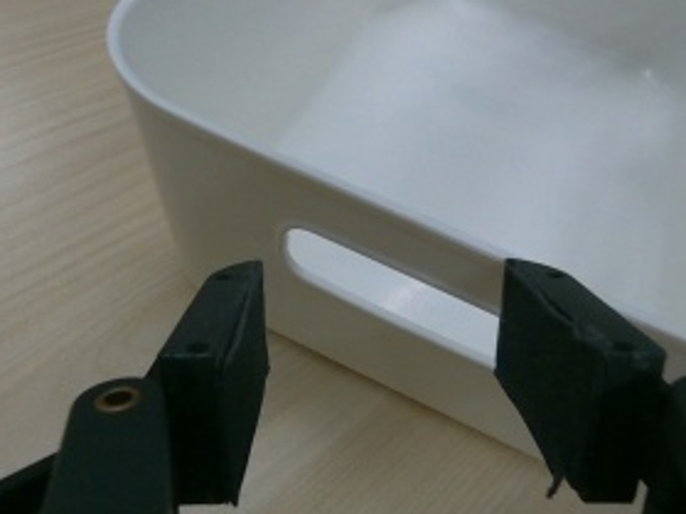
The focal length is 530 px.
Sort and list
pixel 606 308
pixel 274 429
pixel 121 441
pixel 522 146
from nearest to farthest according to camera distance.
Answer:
1. pixel 121 441
2. pixel 606 308
3. pixel 274 429
4. pixel 522 146

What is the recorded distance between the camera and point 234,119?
218mm

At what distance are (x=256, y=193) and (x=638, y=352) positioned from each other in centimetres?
8.4

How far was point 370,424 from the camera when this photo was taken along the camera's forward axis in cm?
17.9

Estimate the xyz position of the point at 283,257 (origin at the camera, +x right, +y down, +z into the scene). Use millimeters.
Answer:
(-17, 0, 149)

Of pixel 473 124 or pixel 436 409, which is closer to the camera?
pixel 436 409

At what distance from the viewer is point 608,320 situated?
0.255 feet

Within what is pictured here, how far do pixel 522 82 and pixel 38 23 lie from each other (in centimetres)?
25.9

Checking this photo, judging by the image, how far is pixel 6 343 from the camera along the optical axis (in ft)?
0.578

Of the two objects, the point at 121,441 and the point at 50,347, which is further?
the point at 50,347

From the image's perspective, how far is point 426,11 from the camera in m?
0.322

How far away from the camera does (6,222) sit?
0.202 metres

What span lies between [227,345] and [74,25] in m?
0.267

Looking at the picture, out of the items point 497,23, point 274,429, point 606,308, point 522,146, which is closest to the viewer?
point 606,308

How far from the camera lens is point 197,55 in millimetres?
185

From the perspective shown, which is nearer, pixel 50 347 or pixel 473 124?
pixel 50 347

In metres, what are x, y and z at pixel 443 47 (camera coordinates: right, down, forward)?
(0.058, -0.119, 0.304)

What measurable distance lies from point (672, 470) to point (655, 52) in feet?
1.048

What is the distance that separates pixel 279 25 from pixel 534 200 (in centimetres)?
13.9

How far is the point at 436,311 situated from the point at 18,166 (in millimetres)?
181

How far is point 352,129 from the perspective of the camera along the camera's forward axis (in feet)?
0.842

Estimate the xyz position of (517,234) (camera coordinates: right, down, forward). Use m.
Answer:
(0.077, -0.010, 0.236)

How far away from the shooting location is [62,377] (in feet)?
0.567
